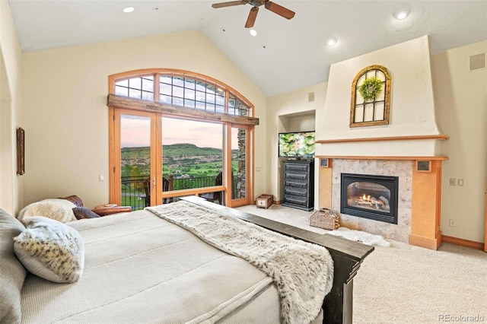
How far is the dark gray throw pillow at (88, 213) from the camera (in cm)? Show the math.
Opposite edges: (75, 217), (98, 215)
Real span ≈ 28.4 cm
Span in the image = √((98 - 75)² + (217 - 215)²) = 23 px
Focal length ≈ 220 px
Depth = focal length · real span / span in the image = 220 · 28.4 / 23 = 271.7 cm
